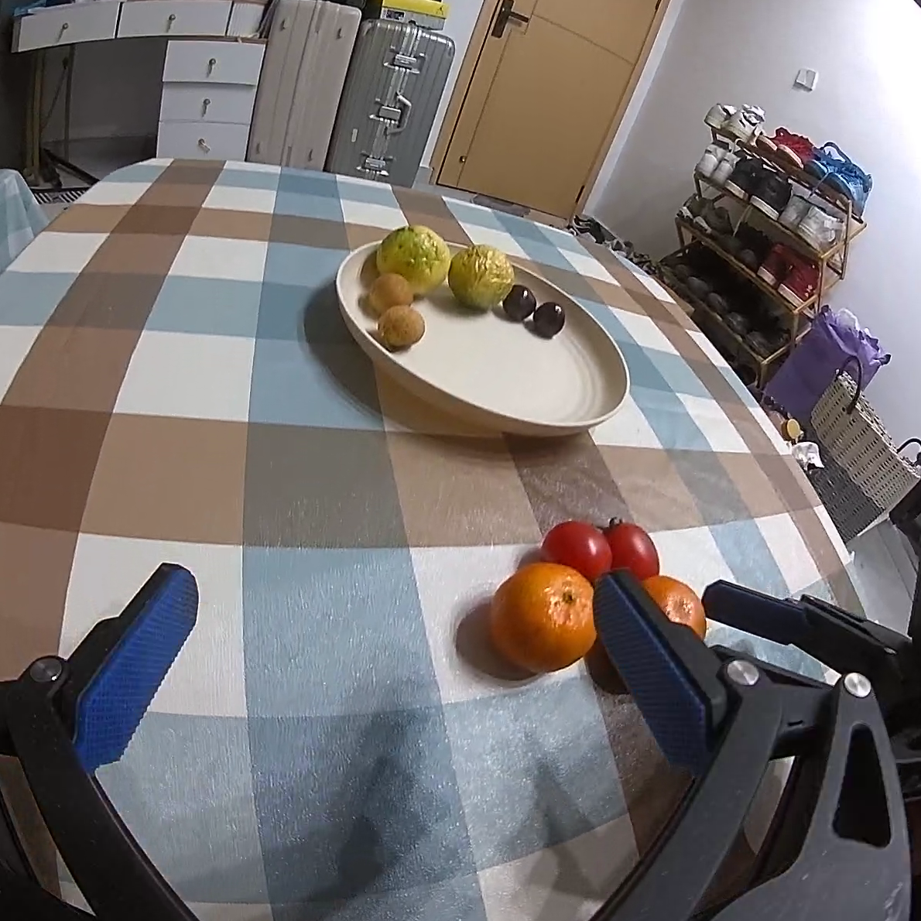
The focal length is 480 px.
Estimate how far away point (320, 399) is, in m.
0.266
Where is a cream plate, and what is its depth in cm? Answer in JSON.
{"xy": [482, 366], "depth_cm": 32.2}
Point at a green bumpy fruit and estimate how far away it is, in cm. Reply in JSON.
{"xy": [413, 251], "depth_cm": 32.9}
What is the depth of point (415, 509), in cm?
22.9
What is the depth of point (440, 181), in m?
2.805
